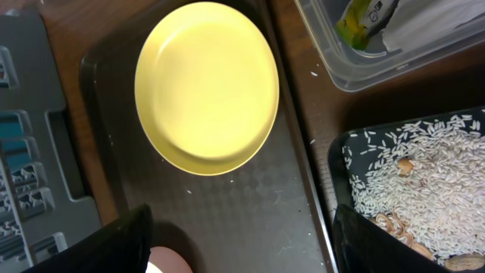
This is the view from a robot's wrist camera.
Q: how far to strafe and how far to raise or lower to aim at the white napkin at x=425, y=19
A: 12 cm right and 7 cm up should do it.
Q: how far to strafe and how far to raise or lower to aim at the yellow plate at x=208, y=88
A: 4 cm left and 0 cm up should do it.
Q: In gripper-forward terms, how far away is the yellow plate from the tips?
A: About 21 cm.
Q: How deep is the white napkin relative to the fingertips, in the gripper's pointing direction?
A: 11 cm more.
